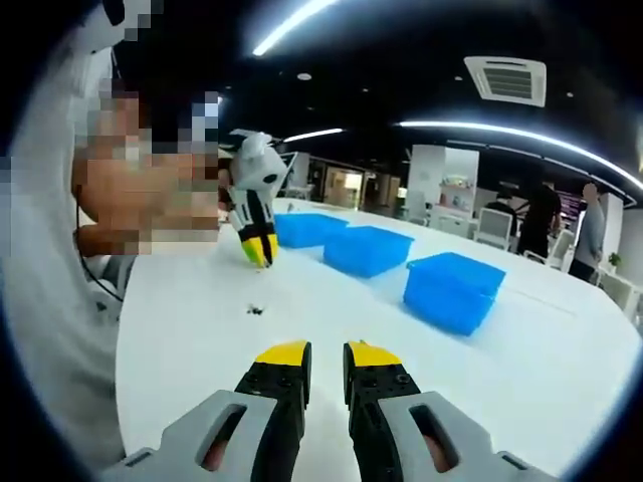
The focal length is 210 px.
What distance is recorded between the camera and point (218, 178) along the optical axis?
289 mm

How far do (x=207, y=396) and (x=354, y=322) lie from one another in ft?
0.528

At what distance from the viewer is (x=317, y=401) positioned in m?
0.115

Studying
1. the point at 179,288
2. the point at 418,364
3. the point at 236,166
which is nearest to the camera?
the point at 418,364

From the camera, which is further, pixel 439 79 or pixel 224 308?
pixel 439 79

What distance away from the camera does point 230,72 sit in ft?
7.357

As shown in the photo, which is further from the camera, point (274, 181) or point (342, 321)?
point (274, 181)

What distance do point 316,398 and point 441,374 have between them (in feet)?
0.358

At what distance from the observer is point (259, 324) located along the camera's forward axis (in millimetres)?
190

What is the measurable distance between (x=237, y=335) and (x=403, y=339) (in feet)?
0.528

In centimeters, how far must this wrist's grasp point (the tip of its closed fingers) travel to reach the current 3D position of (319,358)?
5.4

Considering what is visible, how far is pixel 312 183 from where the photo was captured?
4.733m

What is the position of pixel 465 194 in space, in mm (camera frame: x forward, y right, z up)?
(3187, 2521, 876)

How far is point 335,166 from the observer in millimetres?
4541

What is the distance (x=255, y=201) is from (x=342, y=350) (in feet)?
0.847

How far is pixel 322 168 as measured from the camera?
15.113 ft

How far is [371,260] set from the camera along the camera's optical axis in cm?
32.5

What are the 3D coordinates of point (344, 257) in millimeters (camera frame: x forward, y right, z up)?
(358, 29, -26)

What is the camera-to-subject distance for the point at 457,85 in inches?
70.14

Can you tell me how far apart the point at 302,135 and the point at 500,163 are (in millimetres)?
4571

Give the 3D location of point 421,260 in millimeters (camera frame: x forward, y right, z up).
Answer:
(277, 133, -26)

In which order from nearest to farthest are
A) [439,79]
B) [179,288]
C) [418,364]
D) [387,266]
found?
1. [418,364]
2. [179,288]
3. [387,266]
4. [439,79]

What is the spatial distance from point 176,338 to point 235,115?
516.2 cm

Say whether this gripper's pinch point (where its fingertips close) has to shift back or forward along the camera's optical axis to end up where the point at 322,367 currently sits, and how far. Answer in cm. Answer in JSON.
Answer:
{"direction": "forward", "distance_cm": 2.1}

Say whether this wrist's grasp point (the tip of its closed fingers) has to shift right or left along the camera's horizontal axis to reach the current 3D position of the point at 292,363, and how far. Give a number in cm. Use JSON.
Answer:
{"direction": "left", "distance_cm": 2.7}

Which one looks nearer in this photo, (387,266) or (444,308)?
(444,308)

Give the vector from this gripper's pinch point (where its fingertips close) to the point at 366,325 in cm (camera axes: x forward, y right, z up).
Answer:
(8.3, 3.1, -3.3)
